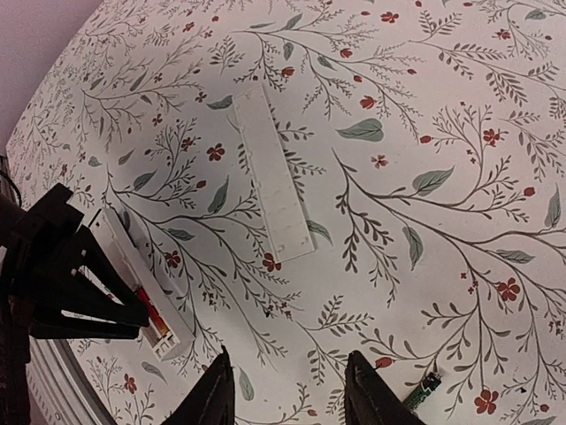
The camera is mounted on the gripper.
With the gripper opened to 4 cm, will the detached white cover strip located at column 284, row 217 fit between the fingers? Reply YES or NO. YES
